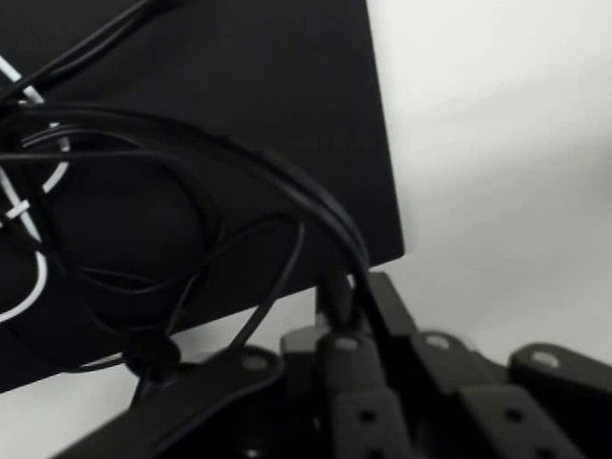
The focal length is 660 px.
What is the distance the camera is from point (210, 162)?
0.976ft

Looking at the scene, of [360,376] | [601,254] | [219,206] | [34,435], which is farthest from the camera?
[601,254]

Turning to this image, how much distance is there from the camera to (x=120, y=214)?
11.71 inches

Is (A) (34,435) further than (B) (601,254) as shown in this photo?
No

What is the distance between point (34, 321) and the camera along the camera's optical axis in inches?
12.26

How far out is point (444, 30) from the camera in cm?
30.9

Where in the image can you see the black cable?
(318, 206)

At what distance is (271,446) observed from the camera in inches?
4.83

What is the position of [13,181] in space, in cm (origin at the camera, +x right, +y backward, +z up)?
(-12.3, -26.7, 2.0)

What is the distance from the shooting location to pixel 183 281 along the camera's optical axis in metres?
0.319

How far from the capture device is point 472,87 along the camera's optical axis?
1.075ft

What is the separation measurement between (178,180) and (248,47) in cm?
6.6

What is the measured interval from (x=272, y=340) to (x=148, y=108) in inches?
5.93

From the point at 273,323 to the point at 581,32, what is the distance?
0.209m

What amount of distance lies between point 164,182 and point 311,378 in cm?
18.9

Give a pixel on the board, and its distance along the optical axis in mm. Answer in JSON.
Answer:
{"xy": [278, 43], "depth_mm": 283}

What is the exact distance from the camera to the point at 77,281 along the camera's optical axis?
305 mm

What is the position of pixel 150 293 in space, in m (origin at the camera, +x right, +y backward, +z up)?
(-0.075, -0.313, -0.031)

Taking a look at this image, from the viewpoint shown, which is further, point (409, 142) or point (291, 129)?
point (409, 142)
